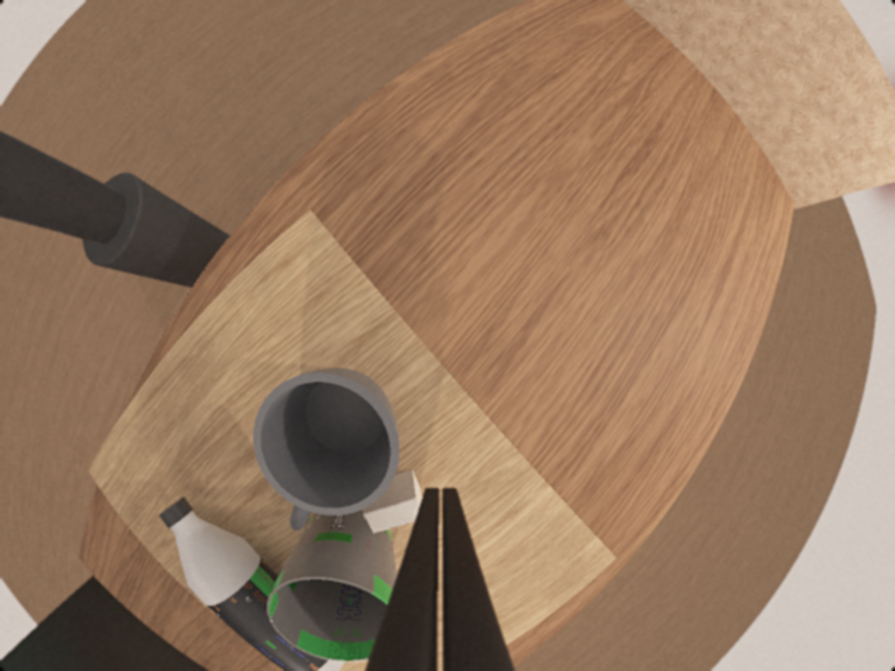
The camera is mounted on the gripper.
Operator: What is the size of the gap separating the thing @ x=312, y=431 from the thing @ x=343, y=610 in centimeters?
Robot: 1 centimetre
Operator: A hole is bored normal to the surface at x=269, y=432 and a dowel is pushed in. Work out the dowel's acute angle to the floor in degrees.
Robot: 1 deg
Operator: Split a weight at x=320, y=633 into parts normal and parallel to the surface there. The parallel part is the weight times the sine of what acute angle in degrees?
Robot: 88 deg
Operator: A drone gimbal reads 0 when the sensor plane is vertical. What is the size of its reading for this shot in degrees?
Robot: 82 deg
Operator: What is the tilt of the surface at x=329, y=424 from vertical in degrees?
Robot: 90 deg
